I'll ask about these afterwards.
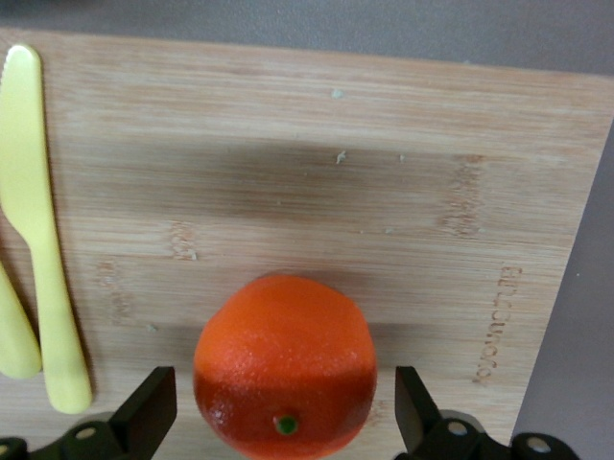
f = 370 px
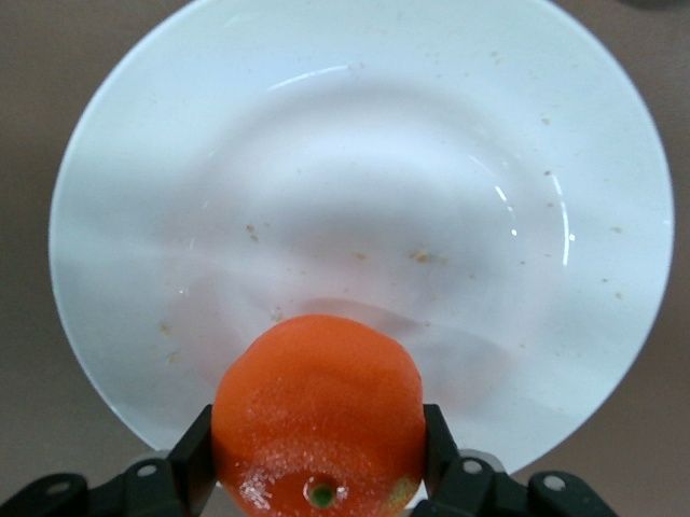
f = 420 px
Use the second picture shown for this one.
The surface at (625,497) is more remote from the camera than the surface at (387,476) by 99 mm.
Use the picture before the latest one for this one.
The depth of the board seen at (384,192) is 159 mm.
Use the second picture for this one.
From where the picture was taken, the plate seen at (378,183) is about 155 mm away.
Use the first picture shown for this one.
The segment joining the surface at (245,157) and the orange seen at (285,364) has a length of 83 mm.
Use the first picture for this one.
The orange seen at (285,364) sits 128 mm from the camera.
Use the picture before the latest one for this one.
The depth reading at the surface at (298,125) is 150 mm.
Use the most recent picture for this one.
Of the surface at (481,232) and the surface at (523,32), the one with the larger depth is the surface at (481,232).
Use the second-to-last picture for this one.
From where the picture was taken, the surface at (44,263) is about 166 mm away.
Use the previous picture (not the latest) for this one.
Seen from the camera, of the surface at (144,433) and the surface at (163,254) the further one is the surface at (163,254).
